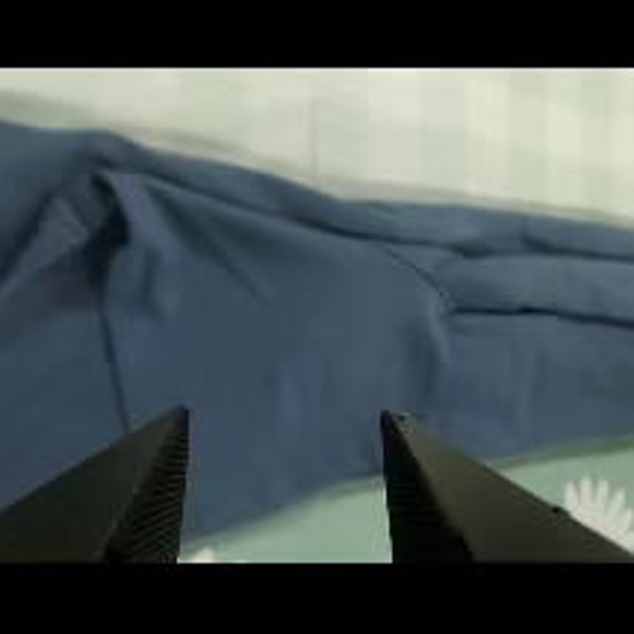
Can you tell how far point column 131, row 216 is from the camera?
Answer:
32.0cm
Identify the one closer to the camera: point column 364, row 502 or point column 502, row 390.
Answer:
point column 364, row 502
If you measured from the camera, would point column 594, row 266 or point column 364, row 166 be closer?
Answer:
point column 364, row 166
